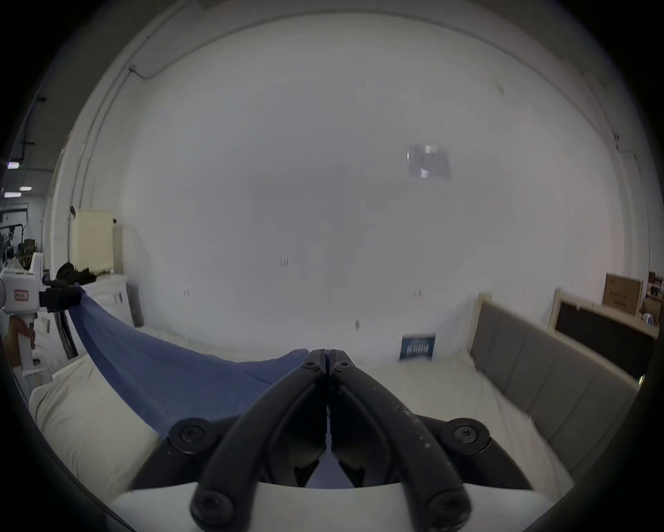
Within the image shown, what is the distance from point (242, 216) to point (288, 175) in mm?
296

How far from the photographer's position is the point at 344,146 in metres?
0.80

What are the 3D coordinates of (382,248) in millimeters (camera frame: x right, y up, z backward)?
(219, 77, -837)

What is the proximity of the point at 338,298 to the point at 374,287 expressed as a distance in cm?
16.8

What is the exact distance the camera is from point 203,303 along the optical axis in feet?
3.09

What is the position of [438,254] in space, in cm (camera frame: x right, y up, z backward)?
(48.9, 5.7, -81.7)

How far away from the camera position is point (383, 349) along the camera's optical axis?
0.88 metres

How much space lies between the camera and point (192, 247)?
2.996 feet

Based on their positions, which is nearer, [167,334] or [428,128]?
[428,128]

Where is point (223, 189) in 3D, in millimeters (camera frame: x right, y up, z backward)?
(-561, 397, -863)

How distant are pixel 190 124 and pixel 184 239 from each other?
0.78 meters

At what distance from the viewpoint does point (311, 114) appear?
2.587 ft

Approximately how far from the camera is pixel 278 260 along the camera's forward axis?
2.880 feet

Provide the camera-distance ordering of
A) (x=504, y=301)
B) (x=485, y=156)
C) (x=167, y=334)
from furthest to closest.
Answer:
1. (x=167, y=334)
2. (x=504, y=301)
3. (x=485, y=156)

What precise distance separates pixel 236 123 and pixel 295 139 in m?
0.40

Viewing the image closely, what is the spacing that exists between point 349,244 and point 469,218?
0.61 meters

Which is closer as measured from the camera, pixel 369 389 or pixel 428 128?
pixel 369 389

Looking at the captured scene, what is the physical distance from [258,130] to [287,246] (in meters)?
0.65

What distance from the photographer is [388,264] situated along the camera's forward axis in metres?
0.84

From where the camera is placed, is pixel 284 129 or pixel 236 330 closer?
pixel 284 129

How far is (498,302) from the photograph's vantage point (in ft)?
2.64

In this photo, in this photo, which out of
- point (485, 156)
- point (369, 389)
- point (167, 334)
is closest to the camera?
point (369, 389)

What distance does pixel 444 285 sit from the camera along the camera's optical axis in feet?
2.72
